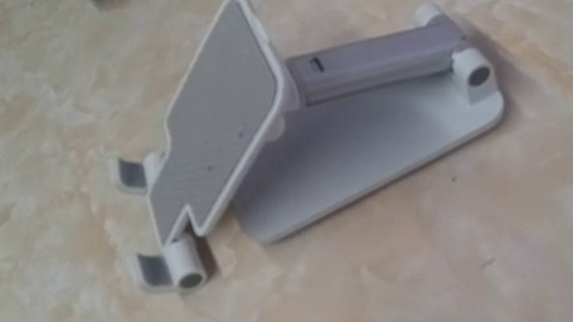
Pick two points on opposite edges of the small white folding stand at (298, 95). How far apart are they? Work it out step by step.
True size ≈ 14.9 cm
Opposite edges: (124, 189), (445, 16)
Size in pixels = √((445 − 124)² + (189 − 16)²) = 365 px
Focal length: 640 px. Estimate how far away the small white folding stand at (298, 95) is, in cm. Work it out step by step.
Distance from the camera = focal length × true size ÷ size in pixels = 640 × 14.9 ÷ 365 = 26.1 cm
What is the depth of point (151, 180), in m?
0.259
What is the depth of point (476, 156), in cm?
23.7
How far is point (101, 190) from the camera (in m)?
0.276
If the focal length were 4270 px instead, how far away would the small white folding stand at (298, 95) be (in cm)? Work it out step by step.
Distance from the camera = focal length × true size ÷ size in pixels = 4270 × 14.9 ÷ 365 = 174.3 cm
